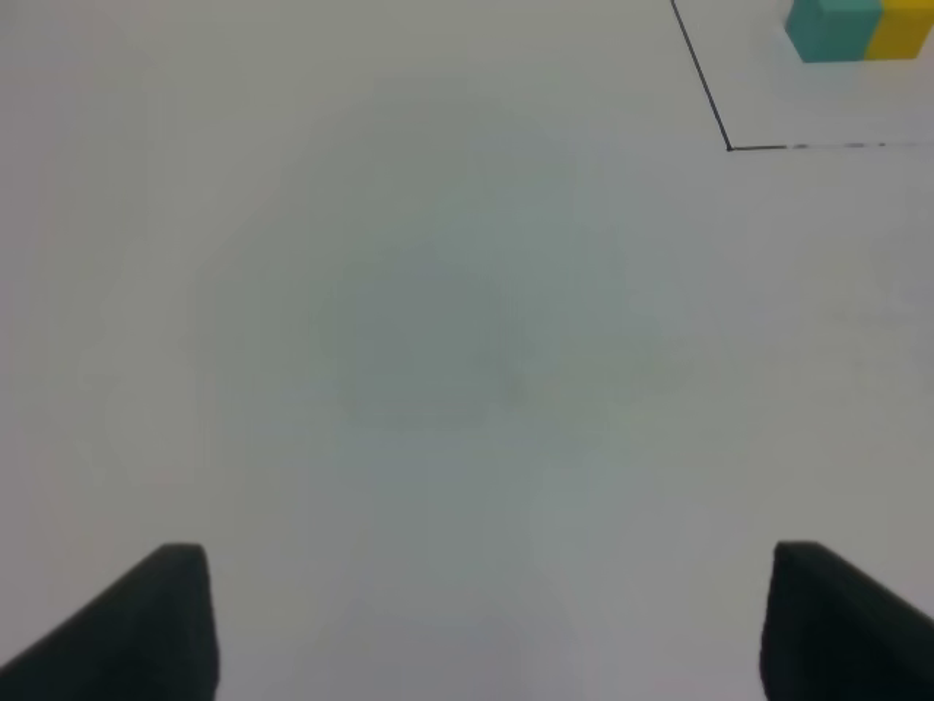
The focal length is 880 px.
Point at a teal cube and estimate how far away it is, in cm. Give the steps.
Pixel: (828, 29)
Edge pixels: (787, 31), (873, 31)
Size in the image = 873 - 787 = 86 px
Physical size: about 5.4 cm
Distance = focal length * physical size / size in the image = 880 * 5.4 / 86 = 55.3 cm
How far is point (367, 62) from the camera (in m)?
0.564
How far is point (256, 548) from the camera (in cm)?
36.7
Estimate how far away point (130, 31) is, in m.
0.572
